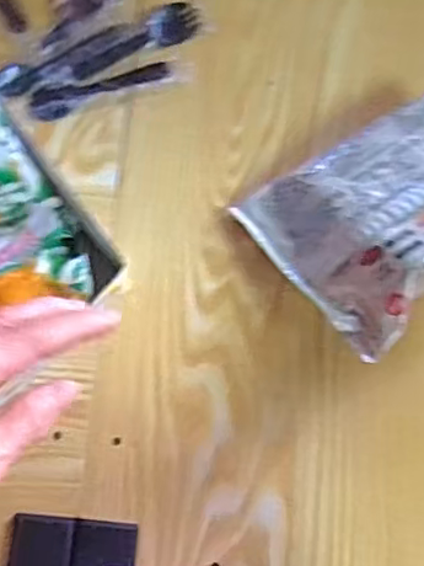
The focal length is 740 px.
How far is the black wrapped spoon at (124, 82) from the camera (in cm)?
57.4
